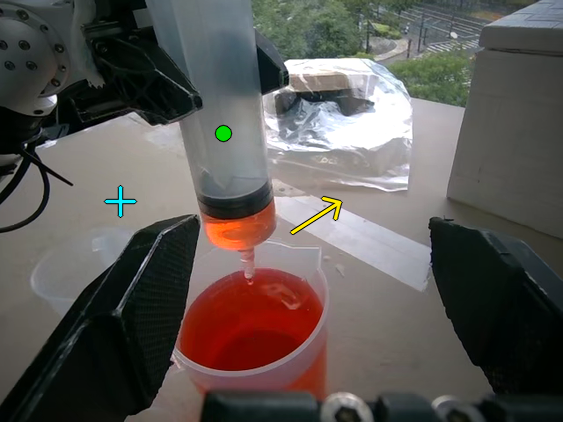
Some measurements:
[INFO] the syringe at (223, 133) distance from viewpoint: 0.15 metres.
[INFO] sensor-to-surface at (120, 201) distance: 0.42 metres.
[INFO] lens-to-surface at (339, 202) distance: 0.39 metres.
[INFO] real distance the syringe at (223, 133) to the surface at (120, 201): 0.32 metres.
